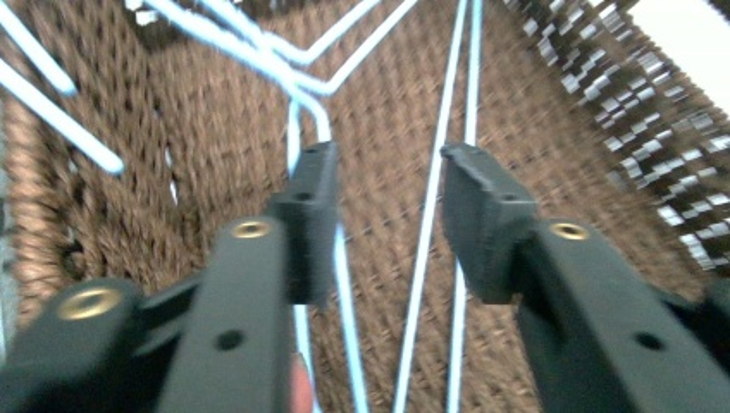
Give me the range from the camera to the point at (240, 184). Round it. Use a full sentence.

The point at (240, 184) appears at a camera distance of 8 in.

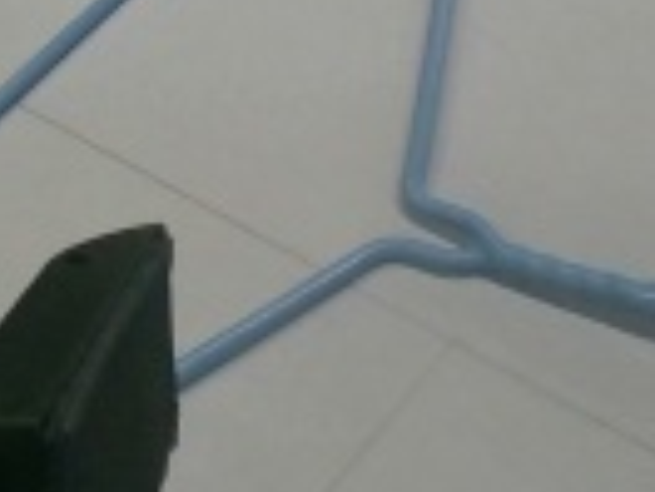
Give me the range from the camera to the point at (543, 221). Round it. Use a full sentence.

The point at (543, 221) appears at a camera distance of 8 in.

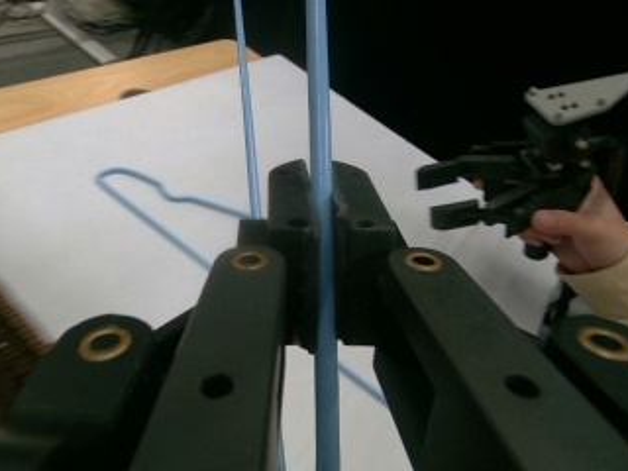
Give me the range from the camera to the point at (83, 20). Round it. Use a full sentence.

The point at (83, 20) appears at a camera distance of 69 in.

